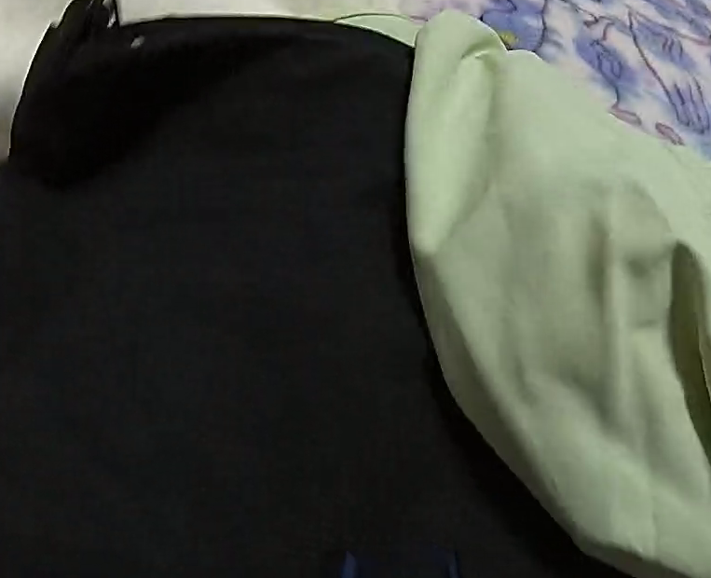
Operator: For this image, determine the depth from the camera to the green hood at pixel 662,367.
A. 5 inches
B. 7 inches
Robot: A
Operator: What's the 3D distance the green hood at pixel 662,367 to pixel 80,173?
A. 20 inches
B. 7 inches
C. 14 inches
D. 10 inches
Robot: B
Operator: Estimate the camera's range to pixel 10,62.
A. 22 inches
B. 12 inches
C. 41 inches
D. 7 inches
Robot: D
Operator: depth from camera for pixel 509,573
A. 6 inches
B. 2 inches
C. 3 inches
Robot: A
